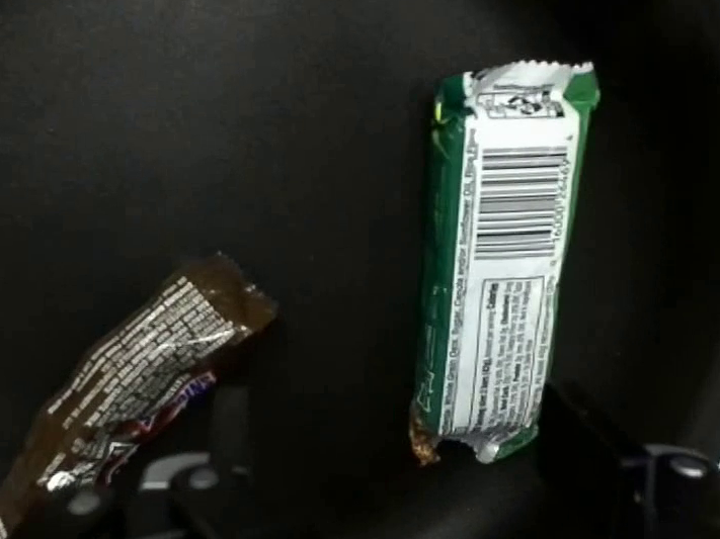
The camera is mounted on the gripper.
is the green-and-white bar wrapper at column 503, row 262 thinner than 2cm across No
How much is the distance from the green-and-white bar wrapper at column 503, row 262 to the brown wrapper at column 124, row 393? Roughly is fine. 11cm
Tell me the distance from the camera to the green-and-white bar wrapper at column 503, row 262. Roughly is fine. 21cm
Guess how far the brown wrapper at column 124, row 393 is from the lens. Roughly is fine. 20cm
